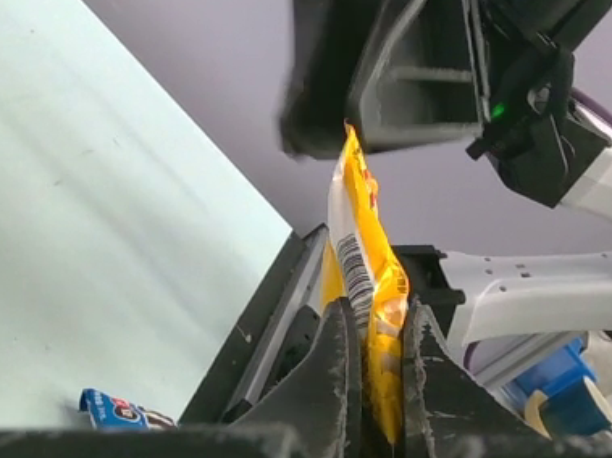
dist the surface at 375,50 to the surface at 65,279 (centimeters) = 27.2
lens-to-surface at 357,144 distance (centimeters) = 18.6
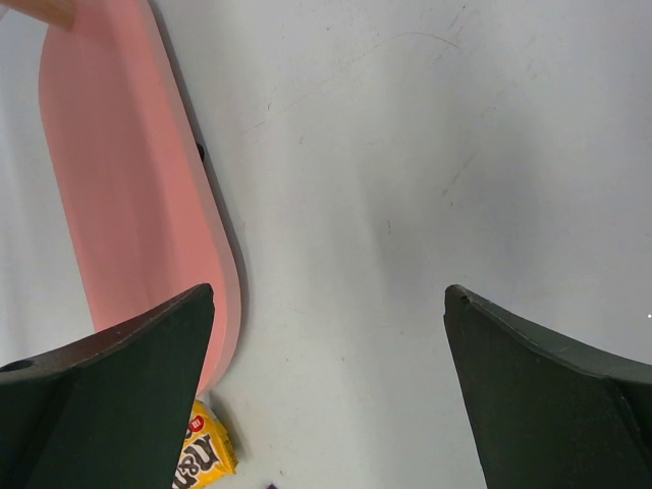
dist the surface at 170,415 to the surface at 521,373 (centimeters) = 9.2
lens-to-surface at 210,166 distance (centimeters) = 31.8
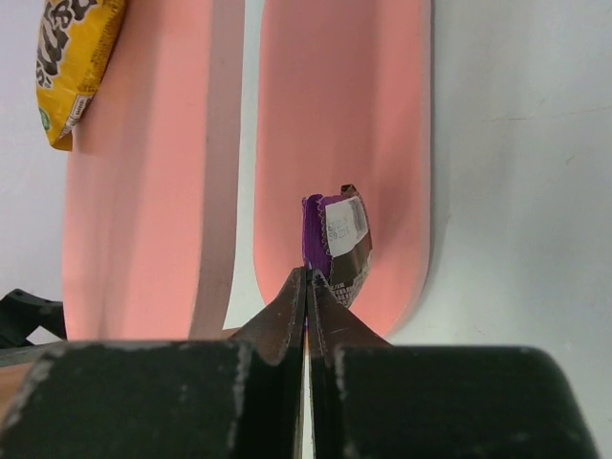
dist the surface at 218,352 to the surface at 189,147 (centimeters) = 11.7
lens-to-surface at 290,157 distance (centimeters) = 34.1
